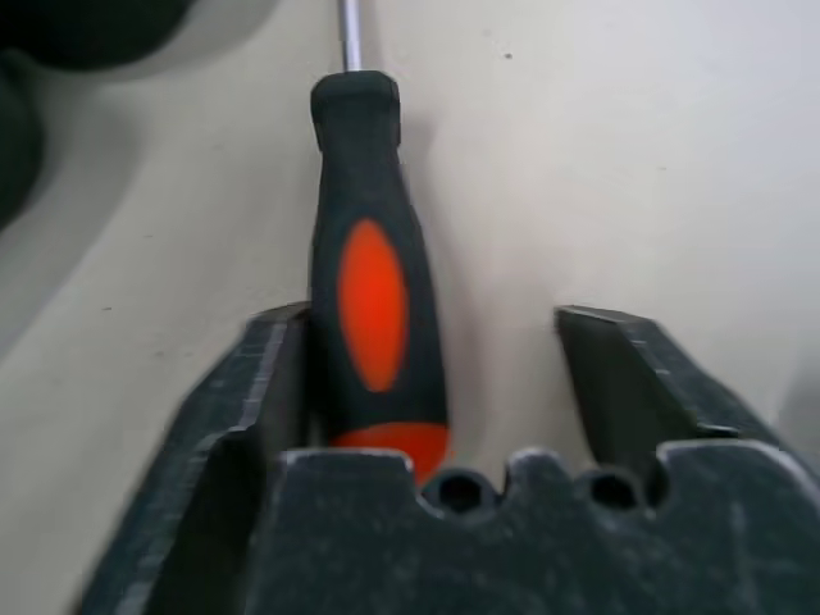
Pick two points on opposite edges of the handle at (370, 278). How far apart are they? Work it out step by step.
Physical size ≈ 2.3 cm
Edges: (311, 286), (429, 271)
Size in the image = √((429 − 311)² + (286 − 271)²) = 119 px
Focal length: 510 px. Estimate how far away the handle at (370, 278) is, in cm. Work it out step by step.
Depth = focal length × physical size / size in the image = 510 × 2.3 / 119 = 9.9 cm
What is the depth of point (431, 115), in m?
0.13
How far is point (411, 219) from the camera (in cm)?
10.1
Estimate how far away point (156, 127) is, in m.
0.13
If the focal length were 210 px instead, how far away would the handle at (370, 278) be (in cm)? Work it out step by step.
Depth = focal length × physical size / size in the image = 210 × 2.3 / 119 = 4.1 cm
